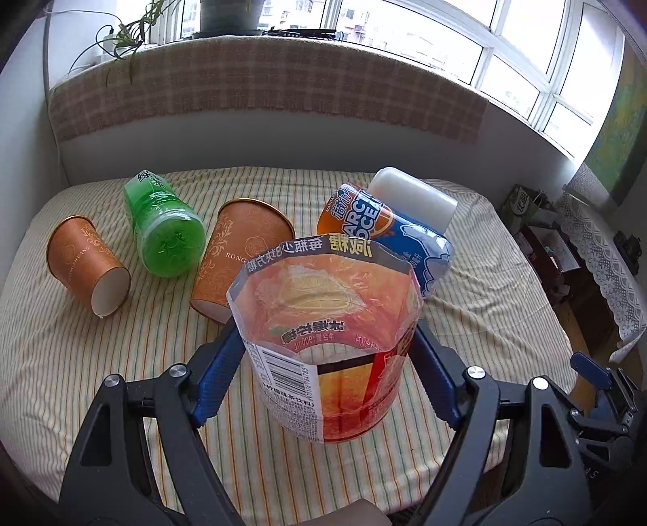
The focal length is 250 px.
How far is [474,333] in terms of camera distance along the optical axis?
21.8cm

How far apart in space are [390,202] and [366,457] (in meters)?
0.228

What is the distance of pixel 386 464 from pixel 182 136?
20.22 inches

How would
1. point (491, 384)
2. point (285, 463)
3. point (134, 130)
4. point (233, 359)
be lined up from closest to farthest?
1. point (491, 384)
2. point (233, 359)
3. point (285, 463)
4. point (134, 130)

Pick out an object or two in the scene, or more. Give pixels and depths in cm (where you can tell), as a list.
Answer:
- bed (485, 324): 22.3 cm
- orange cut-bottle cup (328, 344)

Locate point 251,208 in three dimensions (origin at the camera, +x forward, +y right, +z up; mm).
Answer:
(178, -54, 35)

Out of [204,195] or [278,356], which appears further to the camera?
[204,195]

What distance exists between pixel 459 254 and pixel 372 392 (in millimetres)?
264

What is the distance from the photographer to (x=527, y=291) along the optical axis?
0.895 feet

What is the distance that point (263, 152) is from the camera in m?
0.413

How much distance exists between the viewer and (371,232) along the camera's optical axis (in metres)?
0.210

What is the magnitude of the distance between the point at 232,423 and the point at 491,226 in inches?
17.28

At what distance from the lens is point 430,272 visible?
7.57 inches

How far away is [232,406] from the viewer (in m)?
0.143

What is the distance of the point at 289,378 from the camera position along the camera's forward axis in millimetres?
77

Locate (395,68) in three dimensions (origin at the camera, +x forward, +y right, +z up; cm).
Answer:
(32.8, 12.2, 32.2)

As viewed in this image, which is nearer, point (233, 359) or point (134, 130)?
point (233, 359)

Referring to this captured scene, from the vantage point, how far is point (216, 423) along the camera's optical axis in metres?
0.132
